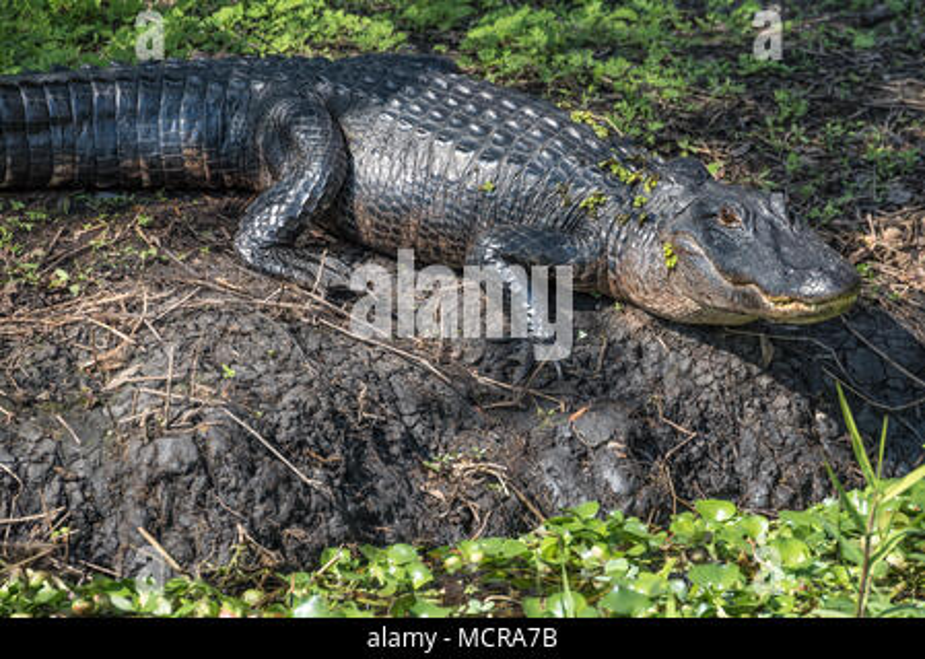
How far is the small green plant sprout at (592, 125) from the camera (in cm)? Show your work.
Opposite edges: (573, 110), (609, 134)
Real size ≈ 21.5 cm
Apparent size = sqrt((609 - 573)^2 + (134 - 110)^2) = 43 px
Focal length ≈ 1000 px
Distance = focal length * real size / apparent size = 1000 * 21.5 / 43 = 500.0 cm
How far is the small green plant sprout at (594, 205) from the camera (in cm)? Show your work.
Opposite edges: (600, 191), (585, 215)
Real size ≈ 13.1 cm
Apparent size = sqrt((600 - 585)^2 + (215 - 191)^2) = 28 px
Distance = focal length * real size / apparent size = 1000 * 13.1 / 28 = 467.9 cm
